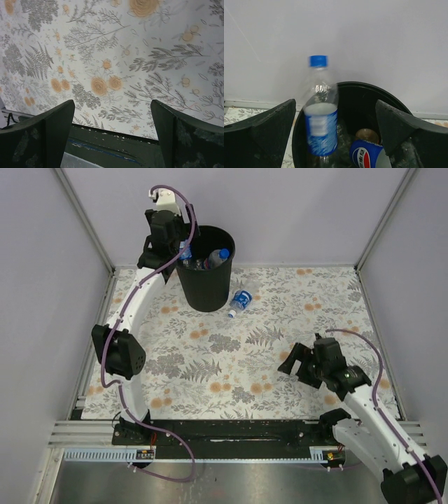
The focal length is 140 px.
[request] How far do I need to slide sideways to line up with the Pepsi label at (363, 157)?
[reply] About 53 mm to the right.
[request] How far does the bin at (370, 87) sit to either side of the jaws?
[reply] Probably 78 mm to the right.
